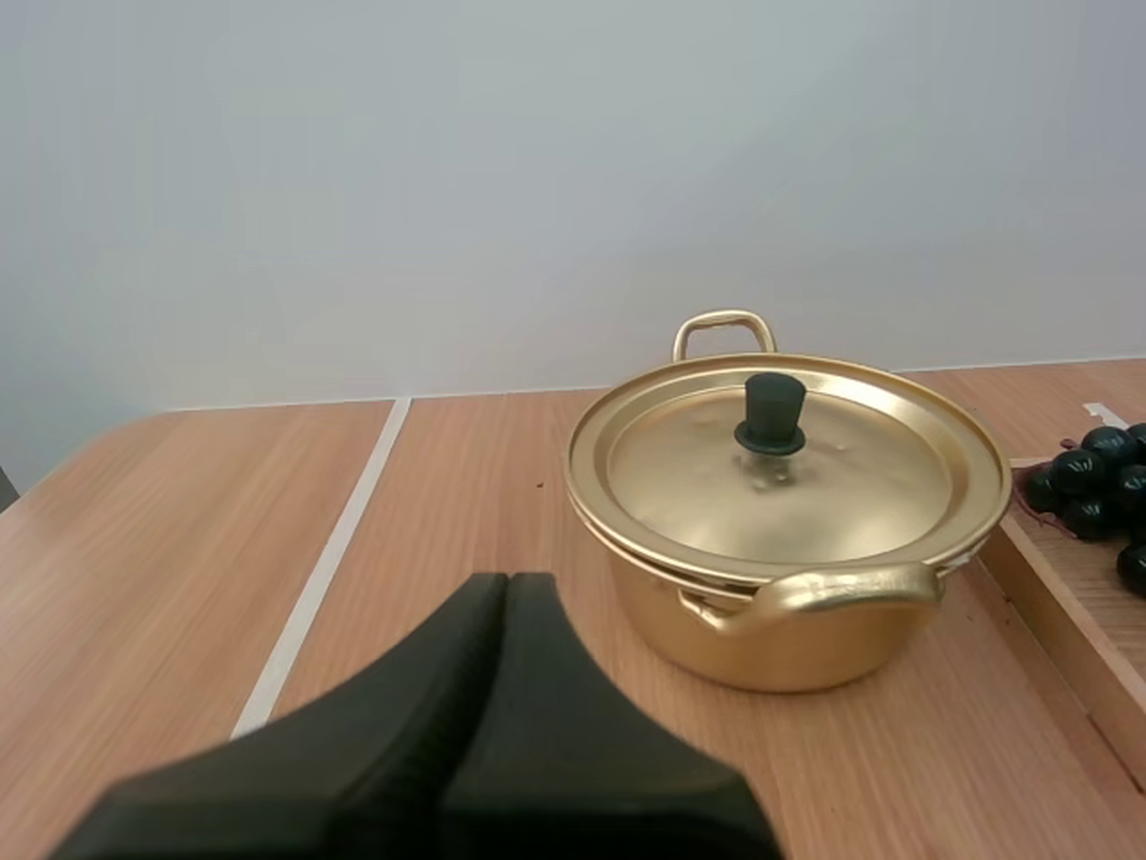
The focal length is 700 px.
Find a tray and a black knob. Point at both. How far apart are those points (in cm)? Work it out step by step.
Tray: at (1060, 581), depth ≈ 27.3 cm
Black knob: at (774, 395), depth ≈ 26.5 cm
Gap across the image ≈ 13.8 cm
Depth gap = 27.3 − 26.5 = 0.8 cm
Total distance = √(gap across the image² + depth gap²) = √(13.8² + 0.8²) = 13.8 cm
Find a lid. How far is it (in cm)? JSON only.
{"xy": [754, 466], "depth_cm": 26.6}
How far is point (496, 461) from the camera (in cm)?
42.5
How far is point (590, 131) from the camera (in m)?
0.411
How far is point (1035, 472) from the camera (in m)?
0.334
